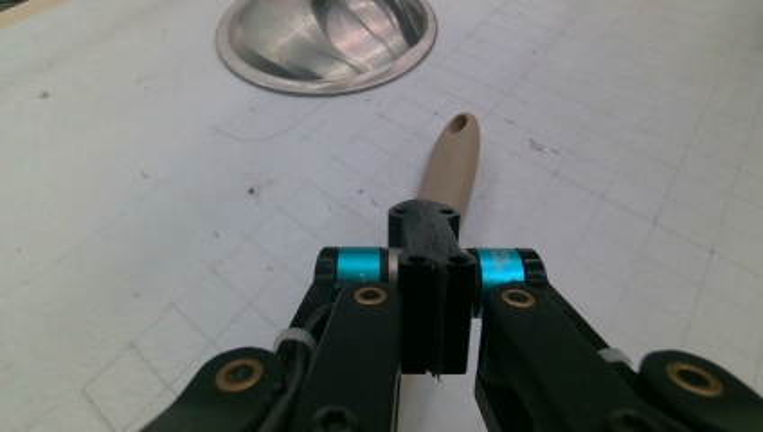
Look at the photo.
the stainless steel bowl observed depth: 24.4cm
